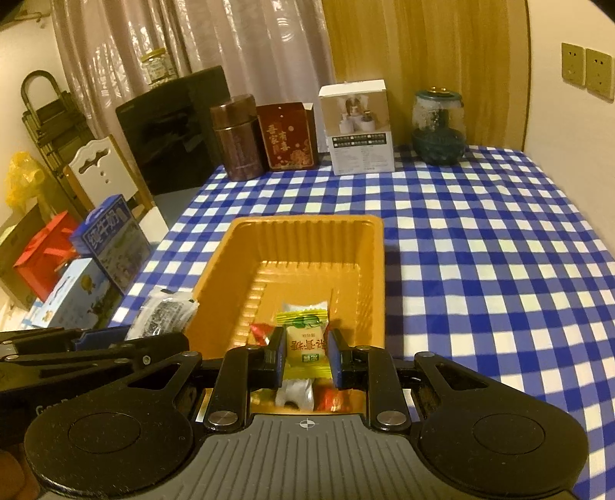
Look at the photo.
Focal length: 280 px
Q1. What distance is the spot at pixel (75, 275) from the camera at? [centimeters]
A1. Roughly 65.9 cm

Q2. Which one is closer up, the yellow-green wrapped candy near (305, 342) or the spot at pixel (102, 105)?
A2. The yellow-green wrapped candy near (305, 342)

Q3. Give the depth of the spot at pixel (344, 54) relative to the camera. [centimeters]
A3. Roughly 52.0 cm

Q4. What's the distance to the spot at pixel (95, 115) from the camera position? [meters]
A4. Roughly 1.463 m

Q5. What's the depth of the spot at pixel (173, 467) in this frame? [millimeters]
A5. Roughly 38 mm

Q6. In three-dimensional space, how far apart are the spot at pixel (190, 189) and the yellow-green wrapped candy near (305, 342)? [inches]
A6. Roughly 36.7 in

